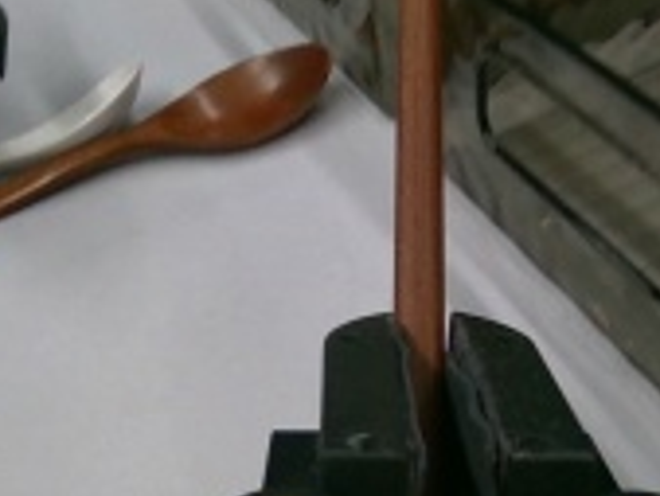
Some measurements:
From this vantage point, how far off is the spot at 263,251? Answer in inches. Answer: 10.7
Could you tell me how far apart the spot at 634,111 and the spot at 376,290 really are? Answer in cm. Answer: 10.0
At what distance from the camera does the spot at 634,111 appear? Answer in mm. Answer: 175
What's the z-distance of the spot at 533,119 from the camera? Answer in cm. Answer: 21.8
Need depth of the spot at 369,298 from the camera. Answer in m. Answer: 0.251
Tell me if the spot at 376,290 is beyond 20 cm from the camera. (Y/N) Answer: Y
